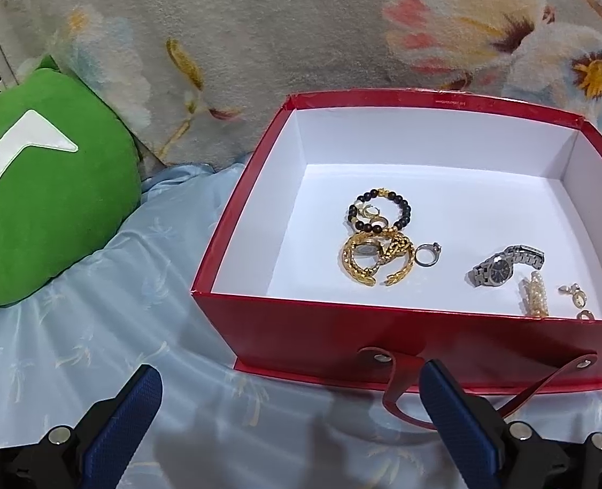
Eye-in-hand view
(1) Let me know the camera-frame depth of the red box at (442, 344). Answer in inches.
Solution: It's 5.8 inches away.
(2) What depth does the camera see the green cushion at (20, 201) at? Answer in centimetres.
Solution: About 27.4 centimetres.
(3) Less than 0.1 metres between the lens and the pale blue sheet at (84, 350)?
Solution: No
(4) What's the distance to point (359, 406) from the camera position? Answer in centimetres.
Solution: Close to 18.5 centimetres.
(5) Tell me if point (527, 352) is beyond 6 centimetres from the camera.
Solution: Yes
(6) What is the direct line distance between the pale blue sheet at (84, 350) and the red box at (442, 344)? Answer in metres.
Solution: My estimate is 0.283 metres.
